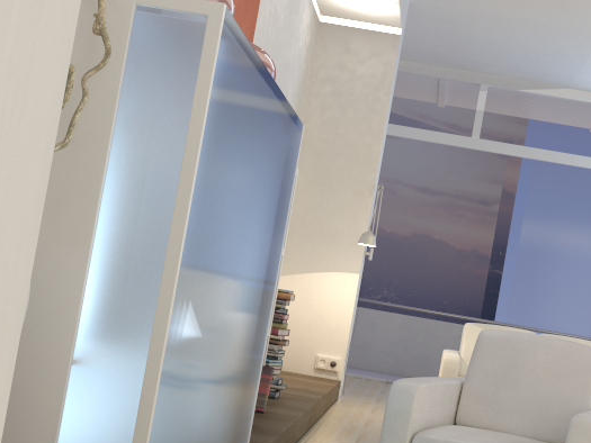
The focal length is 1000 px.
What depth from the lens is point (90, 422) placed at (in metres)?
2.52

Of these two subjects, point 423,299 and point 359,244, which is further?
point 423,299

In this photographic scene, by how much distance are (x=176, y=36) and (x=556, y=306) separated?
8933mm

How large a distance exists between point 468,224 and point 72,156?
50.7 ft

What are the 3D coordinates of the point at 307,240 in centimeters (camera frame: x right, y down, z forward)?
(11, 16, 860)

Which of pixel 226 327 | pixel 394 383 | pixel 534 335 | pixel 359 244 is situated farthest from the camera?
pixel 359 244

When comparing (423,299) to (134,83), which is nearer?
(134,83)

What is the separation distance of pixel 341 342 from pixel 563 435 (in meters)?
4.20

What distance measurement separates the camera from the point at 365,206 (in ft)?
28.1

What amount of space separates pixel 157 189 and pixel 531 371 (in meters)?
2.56

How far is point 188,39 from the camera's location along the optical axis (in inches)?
101

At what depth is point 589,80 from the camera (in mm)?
10441

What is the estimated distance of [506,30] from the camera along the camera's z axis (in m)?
9.29

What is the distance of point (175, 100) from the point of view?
2565mm

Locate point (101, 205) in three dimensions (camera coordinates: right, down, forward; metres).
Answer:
(-0.48, -0.04, 2.56)

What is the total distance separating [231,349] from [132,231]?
0.97 metres

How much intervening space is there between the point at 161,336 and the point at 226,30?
2.63ft

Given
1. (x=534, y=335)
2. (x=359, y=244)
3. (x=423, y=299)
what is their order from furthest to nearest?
(x=423, y=299) > (x=359, y=244) > (x=534, y=335)

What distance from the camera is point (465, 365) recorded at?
832 cm

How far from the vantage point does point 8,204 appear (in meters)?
1.43

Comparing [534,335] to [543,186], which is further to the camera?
[543,186]

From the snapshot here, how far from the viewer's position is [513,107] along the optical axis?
12.1 meters

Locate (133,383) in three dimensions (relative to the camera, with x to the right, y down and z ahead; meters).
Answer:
(-0.40, 0.40, 2.52)
